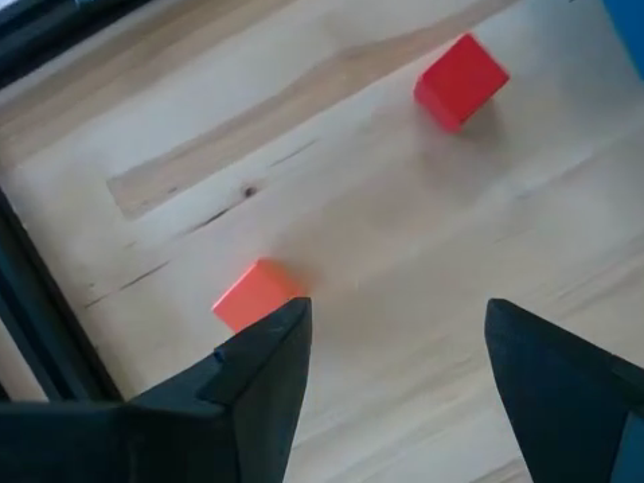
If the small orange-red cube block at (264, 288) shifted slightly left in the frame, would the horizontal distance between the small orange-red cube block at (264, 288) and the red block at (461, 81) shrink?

No.

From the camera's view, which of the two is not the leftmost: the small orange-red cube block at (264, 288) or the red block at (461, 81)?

The red block.

